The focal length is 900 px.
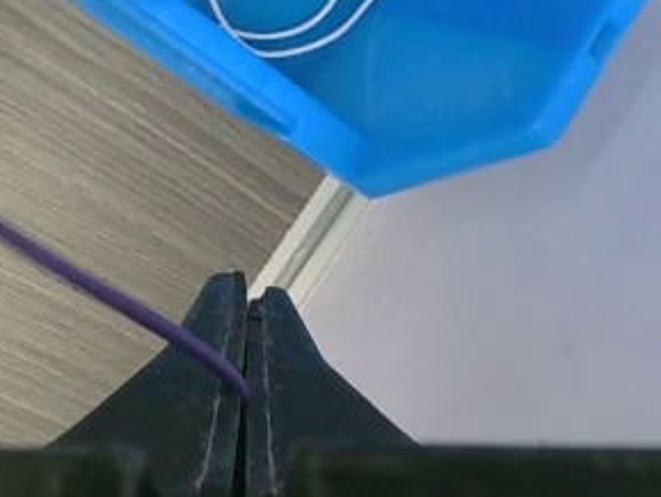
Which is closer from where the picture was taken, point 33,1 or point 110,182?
point 33,1

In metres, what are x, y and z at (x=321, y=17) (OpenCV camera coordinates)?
(-0.004, -0.083, 0.317)

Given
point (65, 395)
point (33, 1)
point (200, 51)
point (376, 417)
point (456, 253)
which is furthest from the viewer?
point (456, 253)

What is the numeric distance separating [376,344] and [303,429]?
27.2 centimetres

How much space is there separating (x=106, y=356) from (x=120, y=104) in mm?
94

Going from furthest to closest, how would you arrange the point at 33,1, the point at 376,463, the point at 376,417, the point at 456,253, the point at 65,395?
1. the point at 456,253
2. the point at 65,395
3. the point at 33,1
4. the point at 376,417
5. the point at 376,463

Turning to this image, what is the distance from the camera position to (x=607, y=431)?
279 millimetres

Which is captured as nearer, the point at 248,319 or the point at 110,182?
the point at 248,319

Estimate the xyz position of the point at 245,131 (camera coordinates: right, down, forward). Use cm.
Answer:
(-3.1, -4.3, 32.6)

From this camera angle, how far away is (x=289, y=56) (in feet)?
1.035

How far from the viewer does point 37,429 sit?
32.3 cm

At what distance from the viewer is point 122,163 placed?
306 millimetres

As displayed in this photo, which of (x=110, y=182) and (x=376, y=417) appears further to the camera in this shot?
(x=110, y=182)

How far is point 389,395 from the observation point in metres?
0.342

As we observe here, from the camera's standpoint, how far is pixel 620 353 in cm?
28.9

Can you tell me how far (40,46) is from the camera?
279mm

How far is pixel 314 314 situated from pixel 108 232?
10.8 centimetres

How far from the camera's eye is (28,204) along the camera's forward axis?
293 mm

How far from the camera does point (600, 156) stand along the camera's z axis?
13.02 inches

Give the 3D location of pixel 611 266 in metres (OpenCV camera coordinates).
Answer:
(0.093, 0.006, 0.306)

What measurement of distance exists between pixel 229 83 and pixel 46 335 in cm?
11.9

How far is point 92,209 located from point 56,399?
0.238ft

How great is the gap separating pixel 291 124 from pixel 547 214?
11.4 cm
